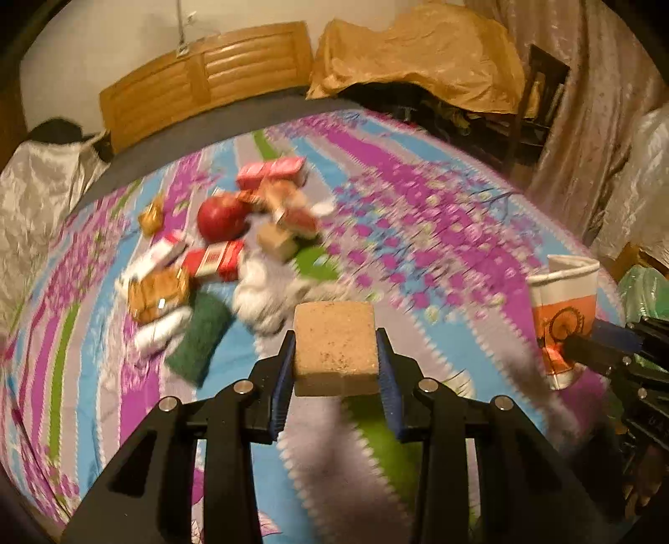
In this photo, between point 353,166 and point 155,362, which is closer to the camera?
point 155,362

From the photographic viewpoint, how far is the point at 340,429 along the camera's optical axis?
17.7 centimetres

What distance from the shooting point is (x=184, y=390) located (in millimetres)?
204

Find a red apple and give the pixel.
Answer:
(222, 218)

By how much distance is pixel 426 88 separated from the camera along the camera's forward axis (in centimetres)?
96.2

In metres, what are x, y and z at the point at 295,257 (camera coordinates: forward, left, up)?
(0.312, 0.051, 0.023)

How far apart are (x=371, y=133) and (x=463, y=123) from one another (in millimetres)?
1016

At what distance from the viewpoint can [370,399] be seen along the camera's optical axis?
192mm

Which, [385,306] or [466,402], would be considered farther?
[385,306]

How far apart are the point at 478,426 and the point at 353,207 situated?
347 millimetres

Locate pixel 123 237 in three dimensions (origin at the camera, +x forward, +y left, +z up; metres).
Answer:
(0.410, 0.463, 0.084)

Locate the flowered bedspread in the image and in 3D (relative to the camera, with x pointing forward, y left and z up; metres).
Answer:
(418, 234), at (0.323, -0.107, 0.056)

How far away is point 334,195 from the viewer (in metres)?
0.41

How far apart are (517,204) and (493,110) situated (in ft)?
3.72

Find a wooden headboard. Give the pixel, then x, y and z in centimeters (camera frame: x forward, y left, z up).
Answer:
[204, 78], at (111.4, 85.2, 127.5)

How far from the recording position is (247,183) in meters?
0.44

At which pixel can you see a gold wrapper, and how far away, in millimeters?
(151, 218), 392 millimeters

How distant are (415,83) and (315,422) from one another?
1.38 metres

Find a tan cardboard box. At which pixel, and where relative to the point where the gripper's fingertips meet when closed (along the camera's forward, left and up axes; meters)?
(335, 346), offset (-0.023, 0.000, 0.005)

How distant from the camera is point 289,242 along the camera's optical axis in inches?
11.72

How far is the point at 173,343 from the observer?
0.23m

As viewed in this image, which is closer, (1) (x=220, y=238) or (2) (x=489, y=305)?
(2) (x=489, y=305)

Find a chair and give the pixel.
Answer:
(540, 101)
